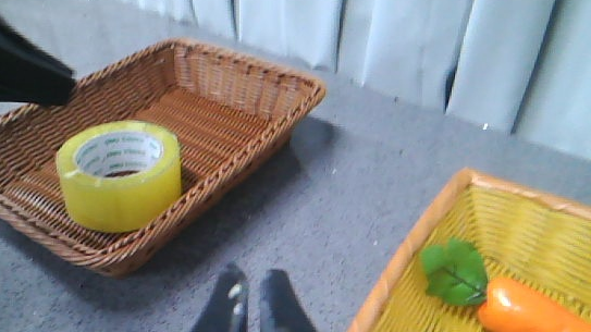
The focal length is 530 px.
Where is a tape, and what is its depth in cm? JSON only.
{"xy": [103, 161], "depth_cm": 52.3}
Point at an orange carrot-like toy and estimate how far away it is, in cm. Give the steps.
Location: (515, 311)
Edges: (493, 331), (522, 283)
Size in the image = √((522 − 493)² + (331 − 283)²) = 56 px
True size ≈ 4.0 cm
Distance = focal length × true size ÷ size in the image = 530 × 4.0 ÷ 56 = 37.9 cm
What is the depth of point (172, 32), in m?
0.87
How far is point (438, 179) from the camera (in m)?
0.56
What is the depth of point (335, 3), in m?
0.70
